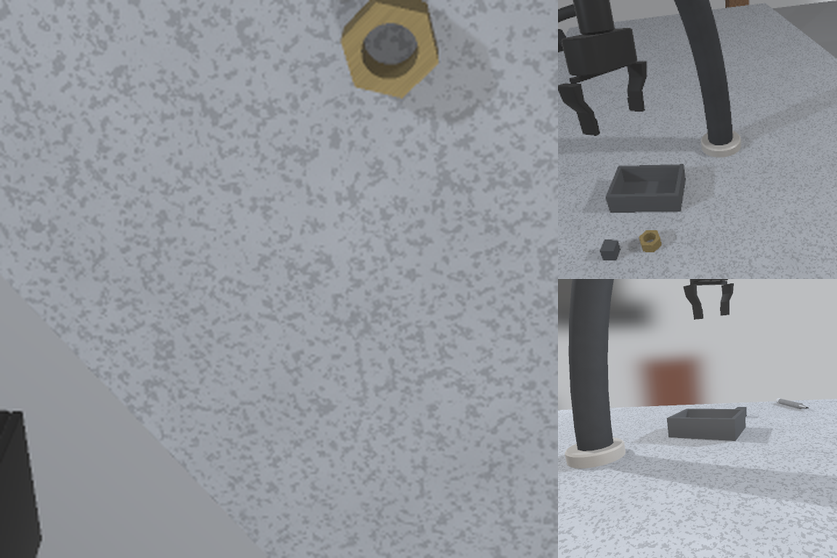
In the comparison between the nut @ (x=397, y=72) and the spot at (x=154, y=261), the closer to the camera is the nut @ (x=397, y=72).
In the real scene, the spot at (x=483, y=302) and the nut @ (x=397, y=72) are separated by 119 millimeters, point to point.
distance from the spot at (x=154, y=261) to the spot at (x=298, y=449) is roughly 133 millimeters
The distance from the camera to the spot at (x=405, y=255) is 370 millimeters.
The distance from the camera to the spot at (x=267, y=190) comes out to 362 millimeters.
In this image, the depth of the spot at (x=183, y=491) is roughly 1698 millimeters.
